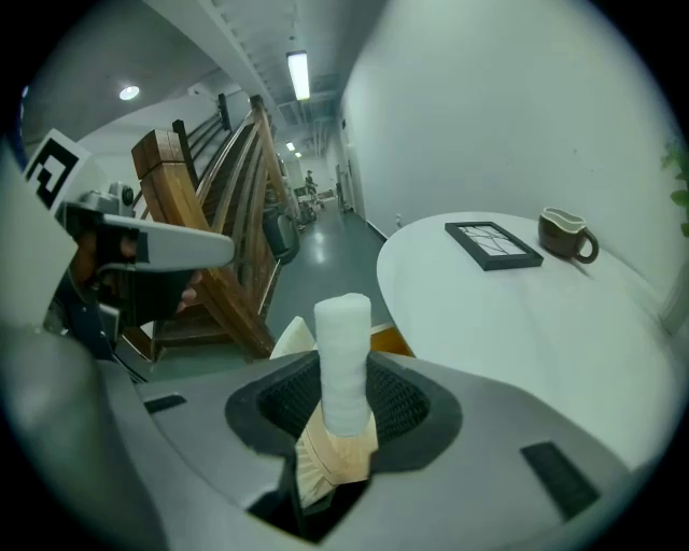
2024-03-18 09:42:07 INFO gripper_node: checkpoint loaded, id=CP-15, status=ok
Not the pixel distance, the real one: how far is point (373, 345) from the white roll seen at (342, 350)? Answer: 239 mm.
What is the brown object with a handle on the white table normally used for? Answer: Holding beverages
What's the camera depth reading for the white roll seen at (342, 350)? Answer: 91 mm.
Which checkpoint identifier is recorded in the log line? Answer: CP-15
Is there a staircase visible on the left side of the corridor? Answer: Yes, there is.
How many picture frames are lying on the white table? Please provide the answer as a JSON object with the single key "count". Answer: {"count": 1}
